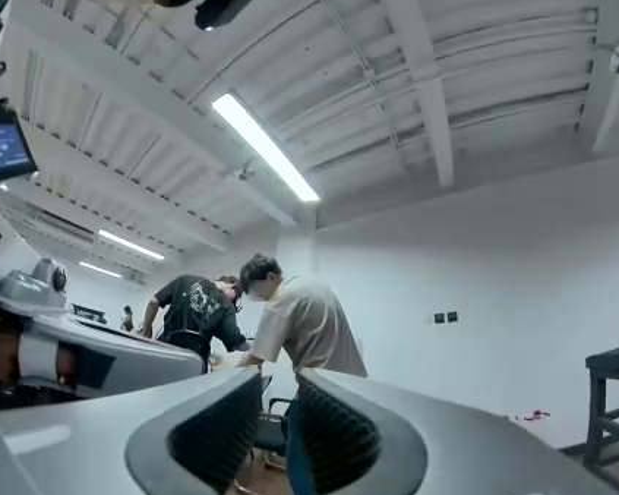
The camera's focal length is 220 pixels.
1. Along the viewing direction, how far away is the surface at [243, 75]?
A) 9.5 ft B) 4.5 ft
B
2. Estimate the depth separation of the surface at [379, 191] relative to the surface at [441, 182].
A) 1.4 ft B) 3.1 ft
A
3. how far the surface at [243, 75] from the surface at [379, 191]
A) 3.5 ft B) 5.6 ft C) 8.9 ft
B
